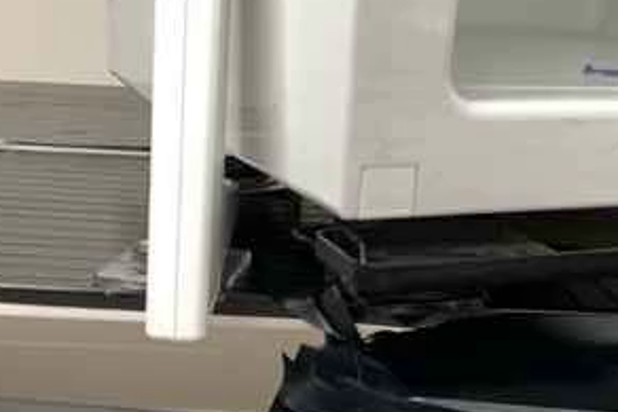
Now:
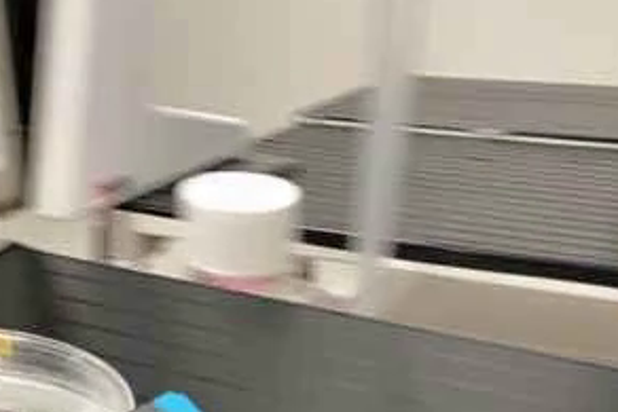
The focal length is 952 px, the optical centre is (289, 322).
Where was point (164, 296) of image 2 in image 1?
out of view
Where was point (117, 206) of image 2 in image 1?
out of view
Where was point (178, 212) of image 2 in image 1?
out of view
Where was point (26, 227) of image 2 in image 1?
out of view
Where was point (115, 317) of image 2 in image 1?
out of view
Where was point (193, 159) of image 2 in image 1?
out of view
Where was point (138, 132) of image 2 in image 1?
out of view
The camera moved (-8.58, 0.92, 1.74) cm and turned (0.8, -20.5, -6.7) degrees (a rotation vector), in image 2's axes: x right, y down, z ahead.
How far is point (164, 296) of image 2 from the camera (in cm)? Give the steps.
Same point in image 1: out of view, so can't triangulate
Depth by eye ≈ 33.1 cm
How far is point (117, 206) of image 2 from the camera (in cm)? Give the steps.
Same point in image 1: out of view, so can't triangulate
Depth by eye ≈ 44.0 cm
